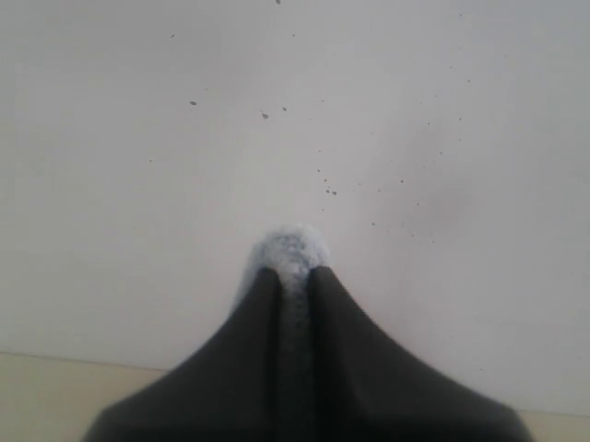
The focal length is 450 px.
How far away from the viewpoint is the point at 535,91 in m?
0.60

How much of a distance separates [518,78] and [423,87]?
0.12 m

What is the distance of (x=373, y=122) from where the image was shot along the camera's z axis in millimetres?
612

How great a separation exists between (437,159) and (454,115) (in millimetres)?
62

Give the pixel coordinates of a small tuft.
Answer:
(292, 250)

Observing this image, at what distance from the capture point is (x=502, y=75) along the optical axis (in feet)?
1.94

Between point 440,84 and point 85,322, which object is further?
point 85,322

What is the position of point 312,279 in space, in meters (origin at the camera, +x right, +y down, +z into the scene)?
(0.005, 0.019, 0.109)

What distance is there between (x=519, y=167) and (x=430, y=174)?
0.12 metres

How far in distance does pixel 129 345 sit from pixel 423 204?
1.624 feet

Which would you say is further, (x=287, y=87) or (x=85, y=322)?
(x=85, y=322)

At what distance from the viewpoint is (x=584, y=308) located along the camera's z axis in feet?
2.25

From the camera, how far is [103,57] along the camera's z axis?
0.59 metres

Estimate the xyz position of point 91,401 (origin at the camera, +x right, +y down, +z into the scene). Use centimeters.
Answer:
(-28.2, 28.1, 64.3)

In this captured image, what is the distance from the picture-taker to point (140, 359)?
71.6cm

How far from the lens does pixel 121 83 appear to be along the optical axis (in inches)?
23.47

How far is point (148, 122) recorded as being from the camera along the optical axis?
0.61 metres
